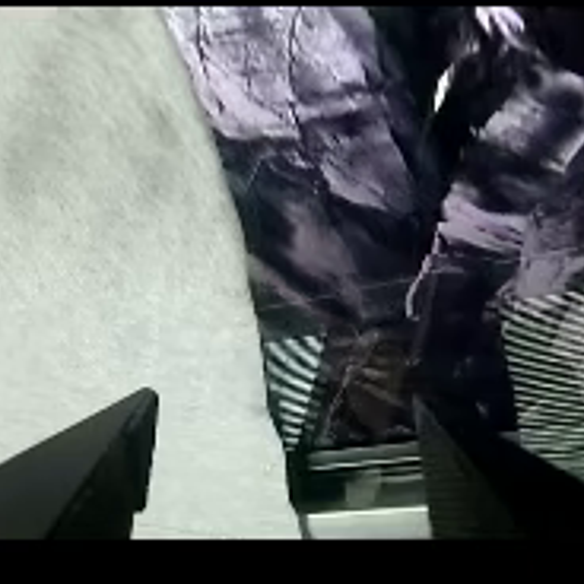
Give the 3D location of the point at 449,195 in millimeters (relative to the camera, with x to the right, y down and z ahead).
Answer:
(54, -33, 254)

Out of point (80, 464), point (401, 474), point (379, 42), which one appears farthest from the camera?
point (401, 474)

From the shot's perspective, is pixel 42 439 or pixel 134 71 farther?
pixel 42 439

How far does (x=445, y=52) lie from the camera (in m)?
0.223

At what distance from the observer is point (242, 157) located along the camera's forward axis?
260 millimetres

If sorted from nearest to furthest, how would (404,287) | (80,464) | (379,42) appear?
(80,464)
(379,42)
(404,287)

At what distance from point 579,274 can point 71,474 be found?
198 mm

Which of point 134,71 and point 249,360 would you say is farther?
point 249,360

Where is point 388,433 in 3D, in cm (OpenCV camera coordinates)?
(4.5, 6.6, 34.2)

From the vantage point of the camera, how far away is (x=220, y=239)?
0.286m

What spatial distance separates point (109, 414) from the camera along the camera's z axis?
0.169 m

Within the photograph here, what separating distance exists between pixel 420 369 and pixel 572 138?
118mm

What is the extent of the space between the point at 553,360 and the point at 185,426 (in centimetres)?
17.8

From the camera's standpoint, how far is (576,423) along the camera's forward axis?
0.314 m

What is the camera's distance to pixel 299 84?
23.8 cm

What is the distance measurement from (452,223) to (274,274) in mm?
73

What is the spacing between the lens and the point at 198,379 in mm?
342

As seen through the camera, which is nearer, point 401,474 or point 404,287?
point 404,287

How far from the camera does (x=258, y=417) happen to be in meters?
0.351

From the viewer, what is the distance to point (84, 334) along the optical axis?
0.336m

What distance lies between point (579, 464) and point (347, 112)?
7.74 inches

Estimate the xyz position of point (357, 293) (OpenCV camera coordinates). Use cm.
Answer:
(2.6, 0.1, 29.1)

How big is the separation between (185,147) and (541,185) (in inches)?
4.82
